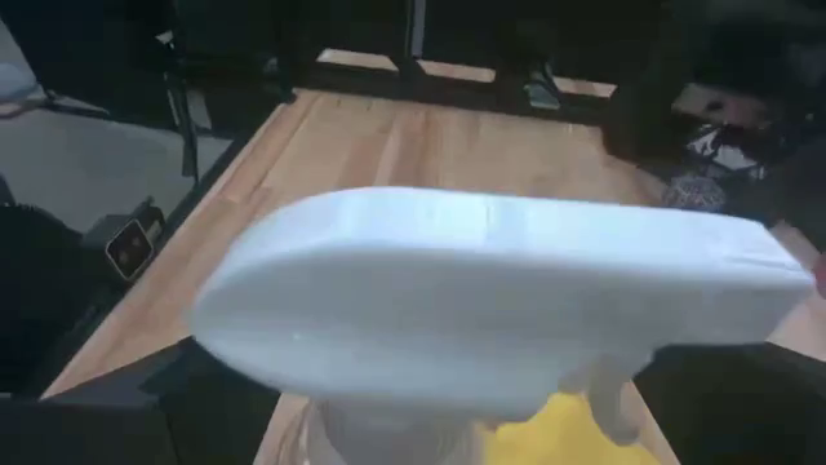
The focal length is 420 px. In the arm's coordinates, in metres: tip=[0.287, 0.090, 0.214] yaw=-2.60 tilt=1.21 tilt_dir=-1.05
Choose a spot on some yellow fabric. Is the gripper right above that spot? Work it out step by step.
Yellow fabric: pixel (560, 438)
Where the gripper would land: below the image
Error right in the image ≈ 0.095 m
Error up in the image ≈ 0.050 m
Image right, in the arm's axes = (cos(yaw), sin(yaw)) = (cos(-2.60), sin(-2.60)) = (-0.857, -0.516)
Image up, in the arm's axes = (-sin(yaw), cos(yaw)) = (0.516, -0.857)
Move = error right * image right + error up * image up = 0.095 * (-0.857, -0.516) + 0.050 * (0.516, -0.857) = (-0.056, -0.092) m
Target = tip + move = (0.287, 0.090) + (-0.056, -0.092) = (0.231, -0.002) m
Length of the move = sqrt((-0.056)^2 + (-0.092)^2) = 0.108 m
Lined up (within 0.02 m)? 0.108 >= 0.02, so no
